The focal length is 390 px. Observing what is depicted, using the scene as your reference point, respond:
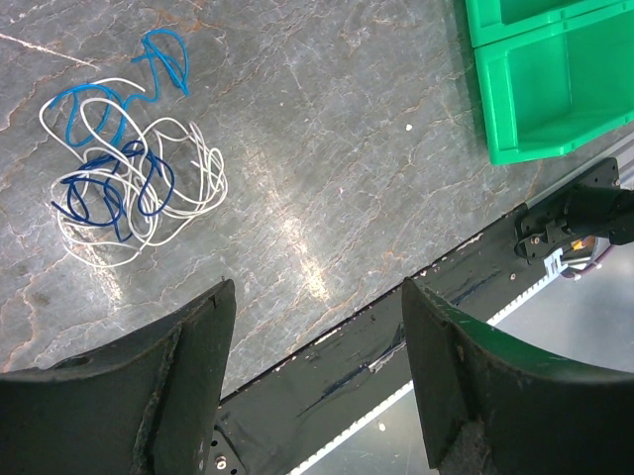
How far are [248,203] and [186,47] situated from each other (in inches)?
5.12

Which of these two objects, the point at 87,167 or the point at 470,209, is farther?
the point at 470,209

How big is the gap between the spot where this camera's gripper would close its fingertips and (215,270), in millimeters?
210

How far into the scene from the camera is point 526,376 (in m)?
0.059

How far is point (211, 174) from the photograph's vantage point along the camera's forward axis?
32.0 cm

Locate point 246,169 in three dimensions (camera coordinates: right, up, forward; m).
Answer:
(-0.066, 0.059, 0.333)

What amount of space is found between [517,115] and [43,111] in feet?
1.519

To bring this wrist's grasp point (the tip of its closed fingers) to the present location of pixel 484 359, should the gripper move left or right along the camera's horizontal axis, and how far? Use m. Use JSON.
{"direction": "right", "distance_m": 0.034}

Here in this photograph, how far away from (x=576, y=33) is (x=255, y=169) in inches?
16.20

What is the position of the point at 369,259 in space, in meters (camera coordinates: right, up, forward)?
(0.048, -0.022, 0.404)

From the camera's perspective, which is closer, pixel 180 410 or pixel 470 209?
pixel 180 410

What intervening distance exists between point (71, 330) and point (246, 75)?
24.5 centimetres

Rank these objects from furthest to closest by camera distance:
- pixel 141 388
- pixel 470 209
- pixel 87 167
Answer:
pixel 470 209
pixel 87 167
pixel 141 388

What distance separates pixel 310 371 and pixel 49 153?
0.294 meters

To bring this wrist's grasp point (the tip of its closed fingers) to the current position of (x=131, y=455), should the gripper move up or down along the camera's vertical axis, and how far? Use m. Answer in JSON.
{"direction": "down", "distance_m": 0.020}

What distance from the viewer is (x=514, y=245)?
0.489 metres

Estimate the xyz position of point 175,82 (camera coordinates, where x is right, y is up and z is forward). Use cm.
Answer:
(-11.4, 12.0, 29.7)

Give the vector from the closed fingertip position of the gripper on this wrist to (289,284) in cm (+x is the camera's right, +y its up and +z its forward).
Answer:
(-2.9, -2.4, 22.1)

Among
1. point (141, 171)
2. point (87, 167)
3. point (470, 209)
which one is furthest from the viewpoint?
point (470, 209)

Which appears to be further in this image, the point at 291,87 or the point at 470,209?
the point at 470,209

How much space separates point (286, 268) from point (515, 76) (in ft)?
1.112

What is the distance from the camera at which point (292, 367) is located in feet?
1.268

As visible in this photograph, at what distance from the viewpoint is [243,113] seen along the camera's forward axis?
32.4cm

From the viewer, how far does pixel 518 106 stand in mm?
449

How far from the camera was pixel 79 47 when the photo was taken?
0.883 feet

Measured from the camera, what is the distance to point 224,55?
0.309m

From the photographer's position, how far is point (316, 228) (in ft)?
1.218
